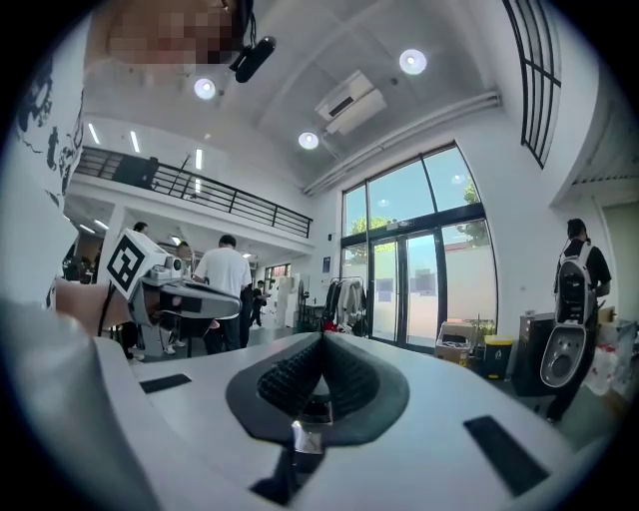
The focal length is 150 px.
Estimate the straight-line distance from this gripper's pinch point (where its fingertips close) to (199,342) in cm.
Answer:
356.9

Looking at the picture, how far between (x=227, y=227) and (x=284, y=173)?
293.8 centimetres

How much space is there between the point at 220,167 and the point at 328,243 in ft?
13.729

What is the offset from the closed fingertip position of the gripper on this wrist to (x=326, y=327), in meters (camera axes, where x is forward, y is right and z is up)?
(3.833, 0.117, -1.826)

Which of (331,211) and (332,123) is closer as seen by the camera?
(332,123)

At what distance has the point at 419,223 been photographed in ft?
9.884

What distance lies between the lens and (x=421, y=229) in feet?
9.737

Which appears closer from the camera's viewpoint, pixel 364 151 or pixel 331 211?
pixel 364 151

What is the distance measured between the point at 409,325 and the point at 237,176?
6149mm

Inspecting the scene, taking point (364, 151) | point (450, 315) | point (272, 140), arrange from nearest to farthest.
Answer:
point (450, 315) < point (364, 151) < point (272, 140)

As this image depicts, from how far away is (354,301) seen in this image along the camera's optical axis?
10.910 feet

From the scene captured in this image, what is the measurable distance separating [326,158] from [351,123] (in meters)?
1.993

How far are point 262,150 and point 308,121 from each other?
5.963 feet

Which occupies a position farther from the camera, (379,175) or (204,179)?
(379,175)

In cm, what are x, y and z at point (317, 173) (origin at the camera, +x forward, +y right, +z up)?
(577.5, -24.7, 357.4)

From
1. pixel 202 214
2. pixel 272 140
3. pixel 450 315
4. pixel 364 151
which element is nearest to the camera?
pixel 450 315

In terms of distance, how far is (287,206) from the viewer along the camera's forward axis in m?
5.074

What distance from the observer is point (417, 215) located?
3.134 meters

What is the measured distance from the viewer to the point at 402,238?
3.323m

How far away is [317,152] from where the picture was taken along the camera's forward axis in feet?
16.076

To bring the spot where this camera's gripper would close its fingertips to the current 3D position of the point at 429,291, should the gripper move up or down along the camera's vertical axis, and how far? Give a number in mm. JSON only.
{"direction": "down", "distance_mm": 609}

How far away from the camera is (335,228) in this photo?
4.656 m

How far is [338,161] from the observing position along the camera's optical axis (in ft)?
15.173

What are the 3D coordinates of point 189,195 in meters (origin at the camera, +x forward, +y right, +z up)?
(2.997, -3.469, 1.669)

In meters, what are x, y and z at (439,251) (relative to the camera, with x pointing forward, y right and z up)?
(2.651, 2.389, 0.171)

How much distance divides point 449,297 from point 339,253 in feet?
10.150

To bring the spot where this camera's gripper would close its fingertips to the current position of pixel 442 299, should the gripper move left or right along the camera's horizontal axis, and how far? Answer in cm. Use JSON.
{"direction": "right", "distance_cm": 232.6}
